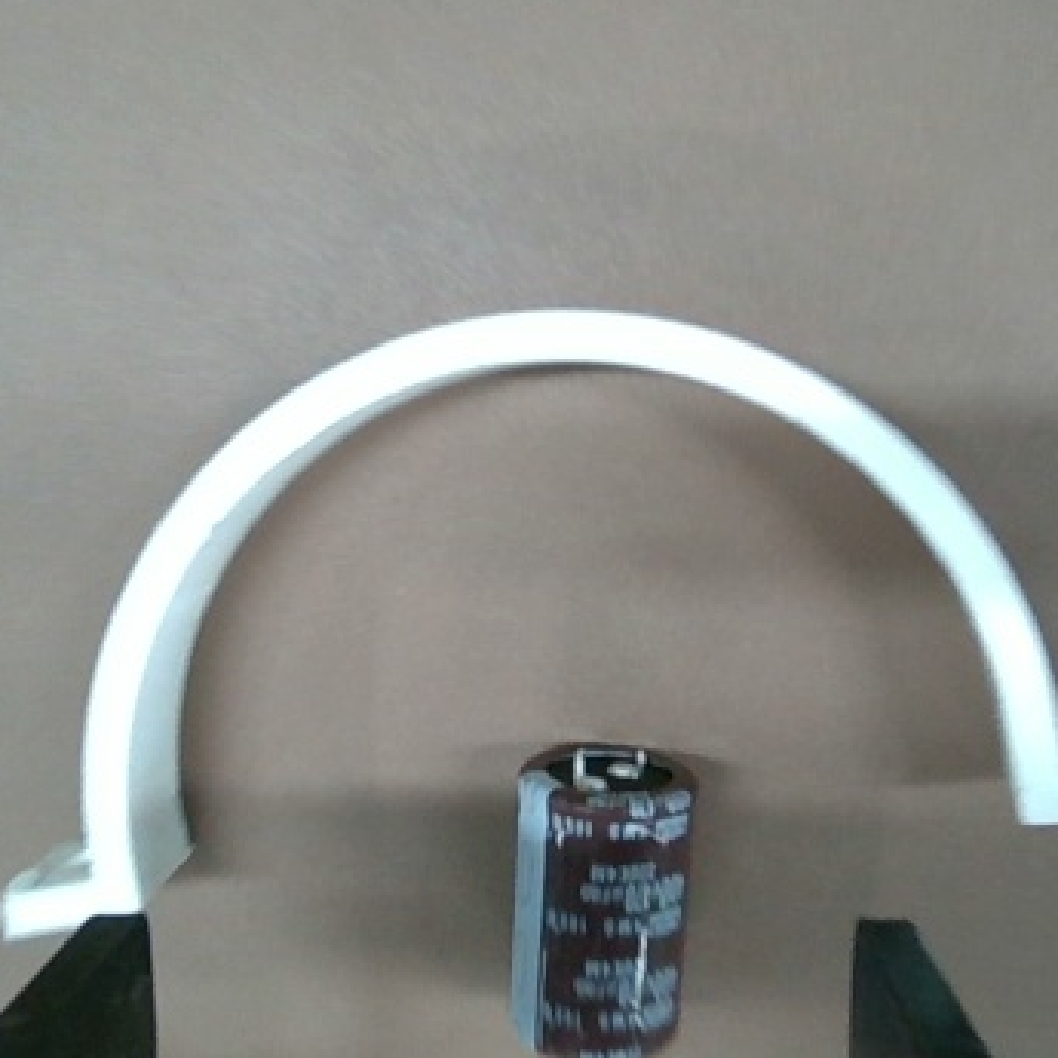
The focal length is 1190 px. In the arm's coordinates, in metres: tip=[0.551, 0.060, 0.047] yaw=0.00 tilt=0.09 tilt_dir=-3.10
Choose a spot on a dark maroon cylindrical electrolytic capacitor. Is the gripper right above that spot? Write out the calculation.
Dark maroon cylindrical electrolytic capacitor: pixel (608, 903)
Spot straight below the gripper: (530, 897)
Gap right in the picture ≈ 0.012 m
Gap up in the picture ≈ -0.001 m
Picture right, in the arm's axes = (cos(yaw), sin(yaw)) = (cos(0.00), sin(0.00)) = (1.000, 0.000)
Picture up, in the arm's axes = (-sin(yaw), cos(yaw)) = (0.000, 1.000)
Move = gap right × picture right + gap up × picture up = 0.012 × (1.000, 0.000) + (-0.001) × (0.000, 1.000) = (0.012, -0.001) m
New position = tip + move = (0.551, 0.060) + (0.012, -0.001) = (0.563, 0.059) m
Distance to move = √(0.012² + (-0.001)²) = 0.012 m
Lined up (within 0.02 m)? 0.012 < 0.02, so yes
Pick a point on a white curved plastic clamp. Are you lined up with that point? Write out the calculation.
White curved plastic clamp: pixel (568, 338)
Spot straight below the gripper: (530, 897)
Gap right in the picture ≈ 0.008 m
Gap up in the picture ≈ 0.090 m
Picture right, in the arm's axes = (cos(yaw), sin(yaw)) = (cos(0.00), sin(0.00)) = (1.000, 0.000)
Picture up, in the arm's axes = (-sin(yaw), cos(yaw)) = (0.000, 1.000)
Move = gap right × picture right + gap up × picture up = 0.008 × (1.000, 0.000) + 0.090 × (0.000, 1.000) = (0.008, 0.090) m
New position = tip + move = (0.551, 0.060) + (0.008, 0.090) = (0.559, 0.150) m
Distance to move = √(0.008² + 0.090²) = 0.090 m
Lined up (within 0.02 m)? 0.090 ≥ 0.02, so no
